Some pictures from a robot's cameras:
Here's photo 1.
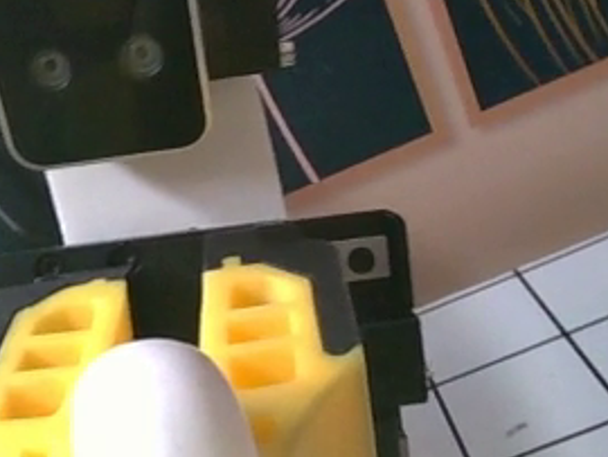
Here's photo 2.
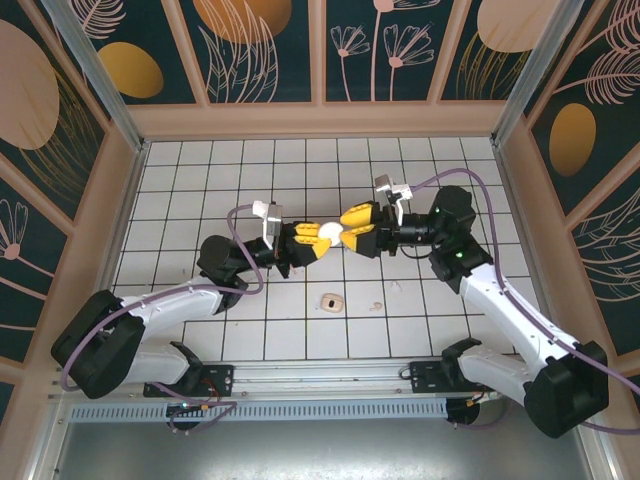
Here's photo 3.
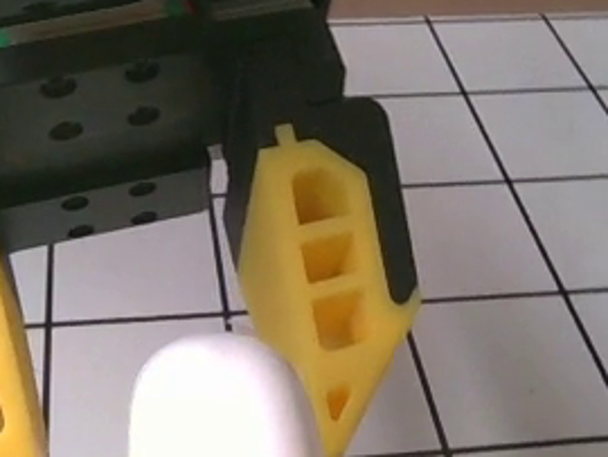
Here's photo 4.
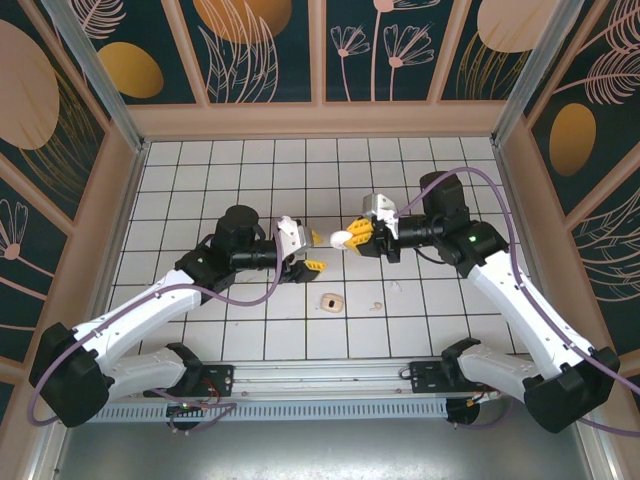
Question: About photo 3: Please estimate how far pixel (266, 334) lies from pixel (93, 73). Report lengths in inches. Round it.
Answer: 2 inches.

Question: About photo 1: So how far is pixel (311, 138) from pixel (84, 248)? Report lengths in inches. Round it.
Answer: 23 inches.

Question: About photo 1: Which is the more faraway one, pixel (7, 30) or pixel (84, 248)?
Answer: Pixel (84, 248).

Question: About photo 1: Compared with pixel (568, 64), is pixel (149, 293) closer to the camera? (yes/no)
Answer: Yes.

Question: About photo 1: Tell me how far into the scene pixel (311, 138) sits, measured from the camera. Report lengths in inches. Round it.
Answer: 30 inches.

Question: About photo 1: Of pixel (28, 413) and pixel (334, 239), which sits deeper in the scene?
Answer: Pixel (334, 239).

